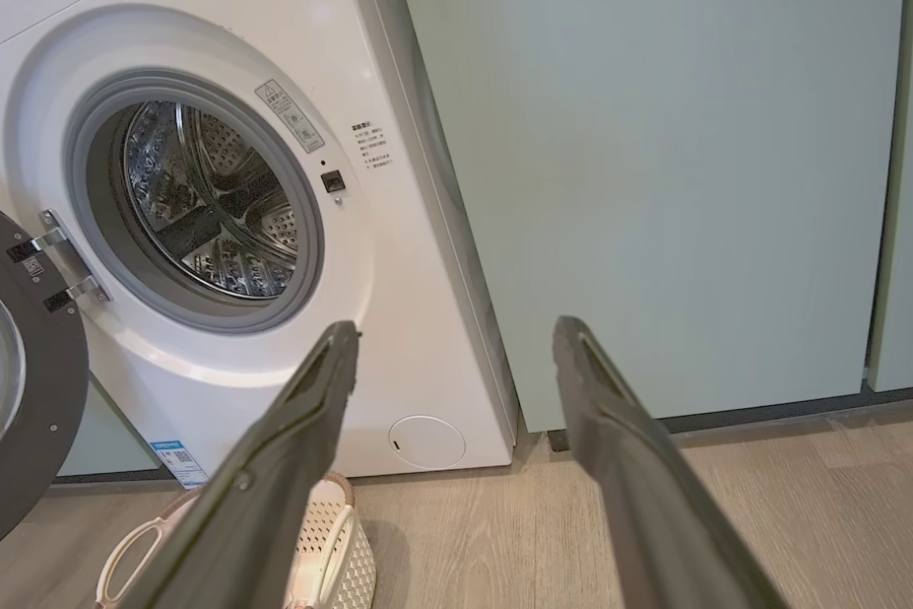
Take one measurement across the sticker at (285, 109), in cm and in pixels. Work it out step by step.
Physical span: about 8.2 cm
Edge pixels: (264, 84), (318, 148)
Apparent span = sqrt((318 - 264)^2 + (148 - 84)^2) = 84 px
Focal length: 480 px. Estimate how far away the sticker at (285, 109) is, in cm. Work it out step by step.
Distance = focal length * physical span / apparent span = 480 * 8.2 / 84 = 46.9 cm
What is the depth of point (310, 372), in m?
0.087
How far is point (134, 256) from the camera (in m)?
0.647
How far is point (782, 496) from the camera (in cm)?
57.2
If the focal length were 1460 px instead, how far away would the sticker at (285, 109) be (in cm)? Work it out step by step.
Distance = focal length * physical span / apparent span = 1460 * 8.2 / 84 = 142.5 cm
